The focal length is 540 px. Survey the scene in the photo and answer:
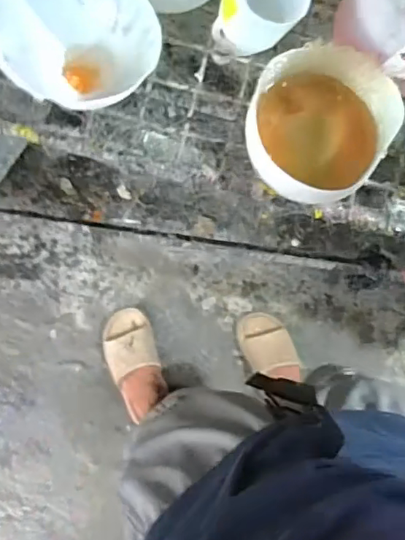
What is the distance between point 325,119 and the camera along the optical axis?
664mm

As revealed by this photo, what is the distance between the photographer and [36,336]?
1.406 meters

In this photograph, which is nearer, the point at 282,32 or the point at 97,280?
the point at 282,32

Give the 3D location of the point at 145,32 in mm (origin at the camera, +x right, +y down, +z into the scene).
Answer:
(-63, -266, 600)

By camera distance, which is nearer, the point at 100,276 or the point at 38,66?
the point at 38,66

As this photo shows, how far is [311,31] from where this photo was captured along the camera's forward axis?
69.8 centimetres

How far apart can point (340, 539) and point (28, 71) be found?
0.524 metres

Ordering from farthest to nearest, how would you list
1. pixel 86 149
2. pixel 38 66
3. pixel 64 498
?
pixel 64 498 > pixel 86 149 > pixel 38 66

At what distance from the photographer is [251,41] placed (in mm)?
624

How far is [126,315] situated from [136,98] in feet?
2.630

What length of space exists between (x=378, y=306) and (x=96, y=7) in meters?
1.110

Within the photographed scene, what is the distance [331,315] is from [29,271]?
0.803 m

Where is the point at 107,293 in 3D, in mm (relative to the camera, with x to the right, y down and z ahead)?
(-243, 59, 1423)

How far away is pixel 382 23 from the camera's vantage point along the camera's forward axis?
0.549 m

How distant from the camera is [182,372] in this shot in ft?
4.656

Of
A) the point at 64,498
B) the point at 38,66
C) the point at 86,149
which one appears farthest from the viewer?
the point at 64,498

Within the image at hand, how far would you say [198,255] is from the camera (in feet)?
4.694

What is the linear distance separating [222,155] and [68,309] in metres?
0.859

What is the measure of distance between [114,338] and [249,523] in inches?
38.90

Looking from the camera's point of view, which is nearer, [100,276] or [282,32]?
[282,32]

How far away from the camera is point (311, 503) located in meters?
0.398

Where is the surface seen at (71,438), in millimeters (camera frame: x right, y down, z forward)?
(-326, 422, 1404)

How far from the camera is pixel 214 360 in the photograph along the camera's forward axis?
1.418 meters
